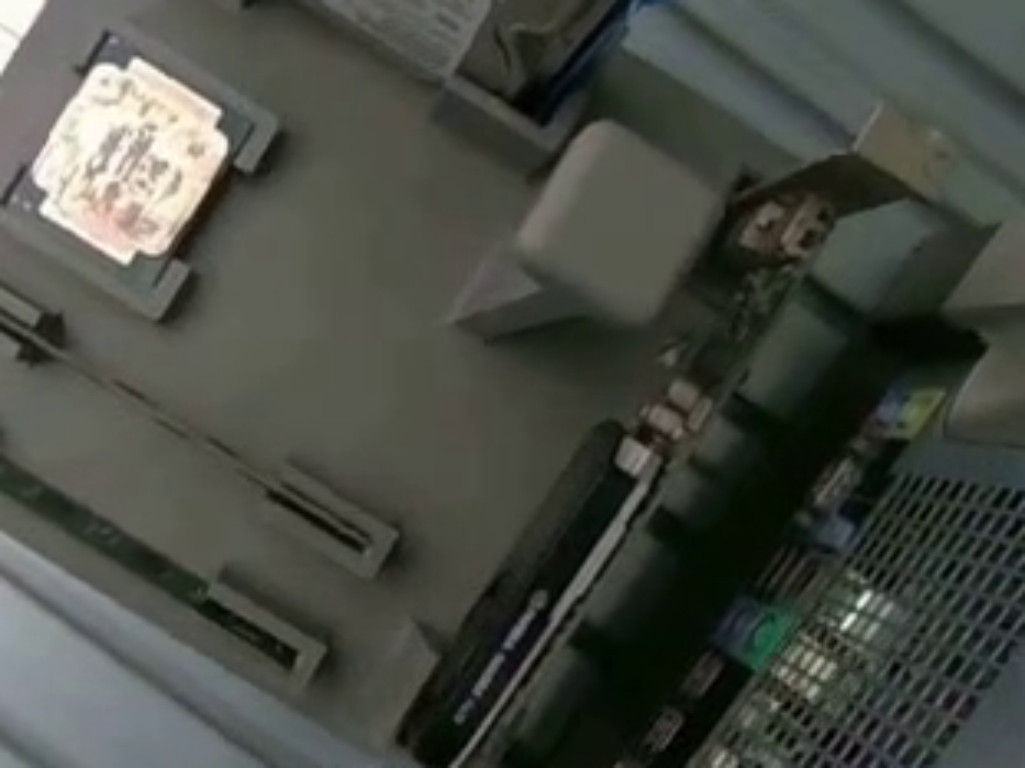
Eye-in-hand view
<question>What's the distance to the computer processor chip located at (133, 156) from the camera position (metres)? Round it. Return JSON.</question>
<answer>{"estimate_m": 0.35}</answer>
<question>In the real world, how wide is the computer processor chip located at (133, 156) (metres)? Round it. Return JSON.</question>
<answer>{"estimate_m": 0.04}</answer>
